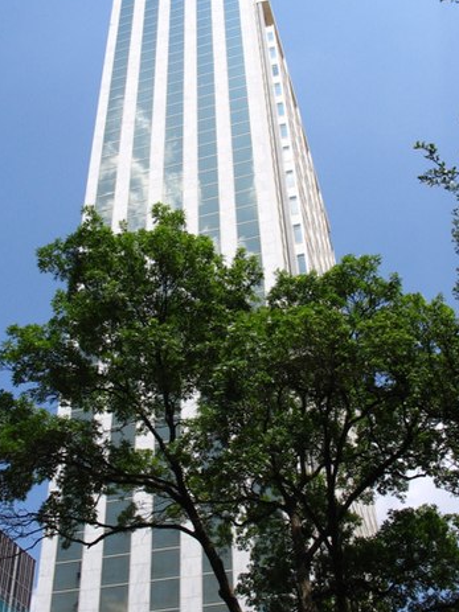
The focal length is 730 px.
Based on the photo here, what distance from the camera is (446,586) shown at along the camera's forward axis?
17331mm

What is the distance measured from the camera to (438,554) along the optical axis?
57.3ft

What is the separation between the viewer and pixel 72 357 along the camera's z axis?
53.9 feet

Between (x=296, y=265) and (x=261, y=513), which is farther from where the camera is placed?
(x=296, y=265)

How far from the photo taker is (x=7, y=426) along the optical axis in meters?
15.0

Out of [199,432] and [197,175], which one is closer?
[199,432]

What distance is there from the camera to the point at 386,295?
16.7 meters

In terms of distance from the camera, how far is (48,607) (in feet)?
104

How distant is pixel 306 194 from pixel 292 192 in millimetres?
6554

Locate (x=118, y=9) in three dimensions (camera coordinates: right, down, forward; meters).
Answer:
(-9.80, -26.13, 63.66)

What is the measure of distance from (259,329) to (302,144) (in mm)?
59516

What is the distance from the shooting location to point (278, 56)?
69.0m

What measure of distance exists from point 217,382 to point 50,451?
160 inches

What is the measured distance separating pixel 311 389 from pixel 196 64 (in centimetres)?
4330

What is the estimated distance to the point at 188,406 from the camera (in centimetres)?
3500

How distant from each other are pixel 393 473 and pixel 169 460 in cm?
530

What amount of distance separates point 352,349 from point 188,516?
5.16 m

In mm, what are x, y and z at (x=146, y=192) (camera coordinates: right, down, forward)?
(-5391, -7358, 46839)

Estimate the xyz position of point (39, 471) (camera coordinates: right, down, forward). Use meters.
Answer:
(-4.20, 3.64, 15.93)

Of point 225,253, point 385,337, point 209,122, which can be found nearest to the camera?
point 385,337

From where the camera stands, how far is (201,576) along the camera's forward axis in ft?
101

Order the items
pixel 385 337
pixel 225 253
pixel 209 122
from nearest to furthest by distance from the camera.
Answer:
pixel 385 337
pixel 225 253
pixel 209 122

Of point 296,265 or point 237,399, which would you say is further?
point 296,265
